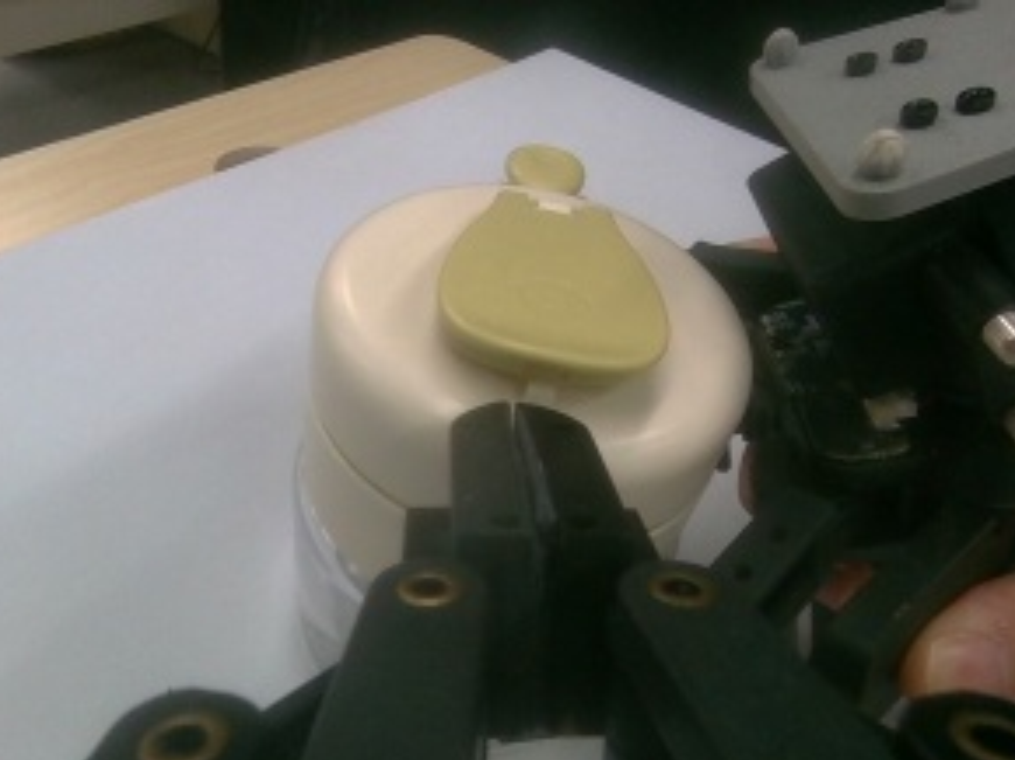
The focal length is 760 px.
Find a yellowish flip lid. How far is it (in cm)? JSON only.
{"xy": [554, 299], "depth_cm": 9.5}
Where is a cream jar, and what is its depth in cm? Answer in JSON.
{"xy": [397, 404], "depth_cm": 9.5}
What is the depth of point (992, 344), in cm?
9.1
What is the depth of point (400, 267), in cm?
11.4
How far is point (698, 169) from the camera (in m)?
0.43
